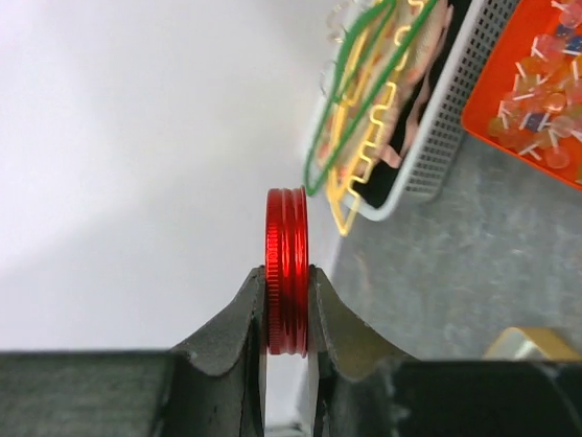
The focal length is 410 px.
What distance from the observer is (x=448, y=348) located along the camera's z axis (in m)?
0.512

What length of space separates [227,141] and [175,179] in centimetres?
9.9

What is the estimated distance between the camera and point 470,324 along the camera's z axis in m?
0.489

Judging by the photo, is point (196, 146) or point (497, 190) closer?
point (497, 190)

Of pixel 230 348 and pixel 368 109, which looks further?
pixel 368 109

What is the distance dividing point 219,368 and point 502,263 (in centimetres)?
47.7

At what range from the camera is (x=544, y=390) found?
31 mm

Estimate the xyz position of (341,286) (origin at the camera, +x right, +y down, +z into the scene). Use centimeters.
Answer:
(9.0, 12.3, 73.5)

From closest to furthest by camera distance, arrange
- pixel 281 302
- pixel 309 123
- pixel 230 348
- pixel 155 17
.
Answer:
pixel 230 348
pixel 281 302
pixel 155 17
pixel 309 123

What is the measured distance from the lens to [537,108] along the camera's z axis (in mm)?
440

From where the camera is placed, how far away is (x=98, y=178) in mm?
581

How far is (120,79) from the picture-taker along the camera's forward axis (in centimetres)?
55.9

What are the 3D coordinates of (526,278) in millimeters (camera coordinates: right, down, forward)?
(254, 65, 436)

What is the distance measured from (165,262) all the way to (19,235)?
201 mm

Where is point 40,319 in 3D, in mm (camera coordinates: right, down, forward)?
(-366, 147, 596)

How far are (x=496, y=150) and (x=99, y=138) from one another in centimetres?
52.0

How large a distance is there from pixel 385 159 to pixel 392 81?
0.097m

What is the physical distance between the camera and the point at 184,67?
58.7 centimetres

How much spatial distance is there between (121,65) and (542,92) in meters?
0.519

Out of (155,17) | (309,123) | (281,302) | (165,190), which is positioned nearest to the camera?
(281,302)

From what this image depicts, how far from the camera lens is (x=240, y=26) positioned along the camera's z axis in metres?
0.603

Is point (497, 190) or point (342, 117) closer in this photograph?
point (497, 190)

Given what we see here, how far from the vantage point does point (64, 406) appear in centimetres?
3.1
